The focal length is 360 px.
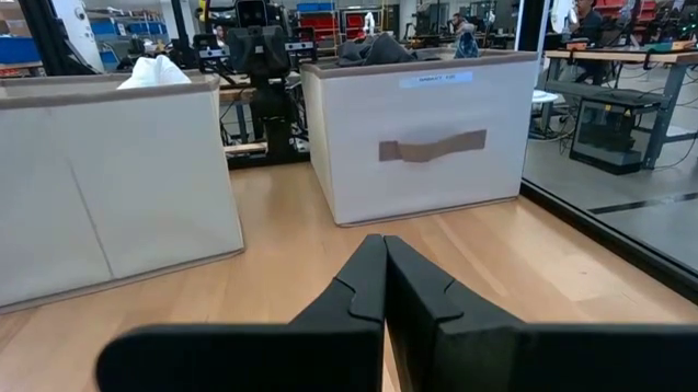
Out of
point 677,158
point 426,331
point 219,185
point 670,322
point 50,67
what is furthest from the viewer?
point 677,158

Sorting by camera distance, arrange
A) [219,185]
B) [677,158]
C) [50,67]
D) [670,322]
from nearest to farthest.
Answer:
[670,322], [219,185], [50,67], [677,158]

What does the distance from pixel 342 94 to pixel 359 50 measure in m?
0.227

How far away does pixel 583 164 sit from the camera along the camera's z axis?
10.489ft

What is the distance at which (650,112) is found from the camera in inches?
116.07

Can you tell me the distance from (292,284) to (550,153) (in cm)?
378.4

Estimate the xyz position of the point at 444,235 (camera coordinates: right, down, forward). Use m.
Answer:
(0.126, 0.053, 0.467)

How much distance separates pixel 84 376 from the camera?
29.8 cm

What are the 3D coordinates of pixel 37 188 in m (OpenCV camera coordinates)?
(-0.302, -0.007, 0.340)

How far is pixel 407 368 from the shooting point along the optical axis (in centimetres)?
7.9

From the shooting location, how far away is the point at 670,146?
3228mm

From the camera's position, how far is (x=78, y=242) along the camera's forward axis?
0.374 meters

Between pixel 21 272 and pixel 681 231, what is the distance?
2888 mm

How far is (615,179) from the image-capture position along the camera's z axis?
2.840m

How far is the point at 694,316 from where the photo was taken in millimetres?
315

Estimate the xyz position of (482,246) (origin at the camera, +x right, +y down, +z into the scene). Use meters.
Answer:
(0.166, 0.063, 0.438)

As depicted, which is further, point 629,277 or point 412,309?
point 629,277

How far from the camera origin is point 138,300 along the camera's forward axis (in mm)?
385

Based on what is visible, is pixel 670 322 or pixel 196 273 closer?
pixel 670 322

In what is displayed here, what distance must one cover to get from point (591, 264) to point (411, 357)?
0.410 metres

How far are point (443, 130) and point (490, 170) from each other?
0.105 m

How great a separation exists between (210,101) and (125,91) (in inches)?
3.07
